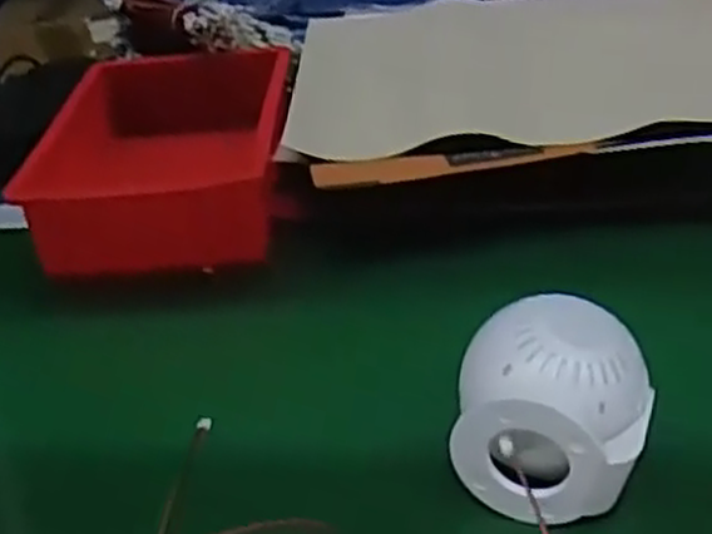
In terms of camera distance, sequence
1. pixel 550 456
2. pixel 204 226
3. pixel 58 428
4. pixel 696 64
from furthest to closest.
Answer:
pixel 58 428
pixel 696 64
pixel 204 226
pixel 550 456

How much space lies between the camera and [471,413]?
54.2 cm

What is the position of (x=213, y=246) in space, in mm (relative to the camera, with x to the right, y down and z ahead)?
(-114, -17, 788)

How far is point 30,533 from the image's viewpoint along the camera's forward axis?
1031mm

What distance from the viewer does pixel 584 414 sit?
52.0 cm

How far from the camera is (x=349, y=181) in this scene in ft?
2.53

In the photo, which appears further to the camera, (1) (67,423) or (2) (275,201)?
(1) (67,423)

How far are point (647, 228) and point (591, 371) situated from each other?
1.265 ft

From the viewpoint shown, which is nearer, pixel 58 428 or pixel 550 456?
pixel 550 456

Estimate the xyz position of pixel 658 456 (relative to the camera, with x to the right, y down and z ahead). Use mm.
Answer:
(275, 172, 884)

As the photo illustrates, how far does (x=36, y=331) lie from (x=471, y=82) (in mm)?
516

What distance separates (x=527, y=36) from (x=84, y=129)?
0.43m

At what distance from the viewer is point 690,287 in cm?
88.4

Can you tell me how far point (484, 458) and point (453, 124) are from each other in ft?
1.11

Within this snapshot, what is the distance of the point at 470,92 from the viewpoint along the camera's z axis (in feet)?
2.75

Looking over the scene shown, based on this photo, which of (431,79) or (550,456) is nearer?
(550,456)

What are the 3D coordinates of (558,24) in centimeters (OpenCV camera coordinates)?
(19.8, -23.7, 95.5)

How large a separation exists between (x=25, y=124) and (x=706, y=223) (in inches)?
27.95

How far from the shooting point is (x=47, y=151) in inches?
33.33

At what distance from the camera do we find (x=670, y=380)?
890 mm

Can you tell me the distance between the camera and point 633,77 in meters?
0.86

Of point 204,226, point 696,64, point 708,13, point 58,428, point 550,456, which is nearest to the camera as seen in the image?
point 550,456

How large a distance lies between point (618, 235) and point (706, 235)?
0.08m
